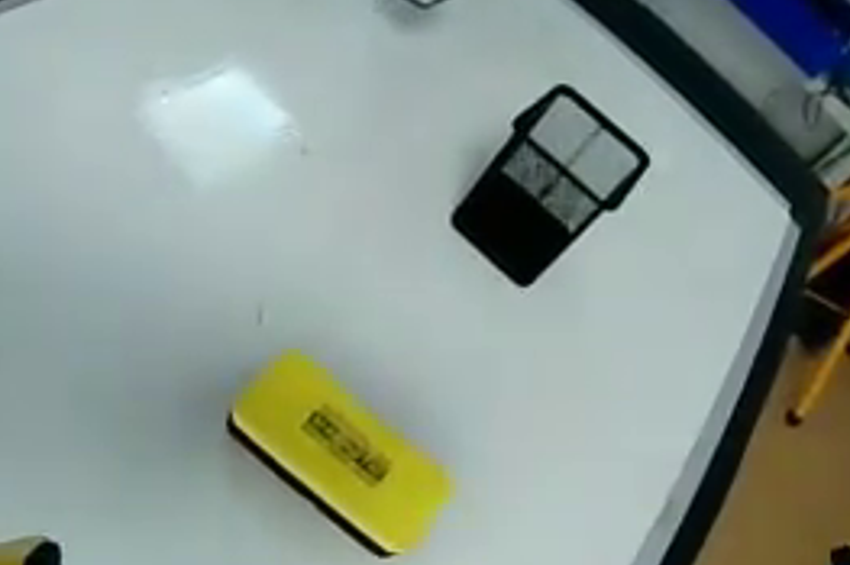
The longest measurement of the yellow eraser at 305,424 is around 4 inches.
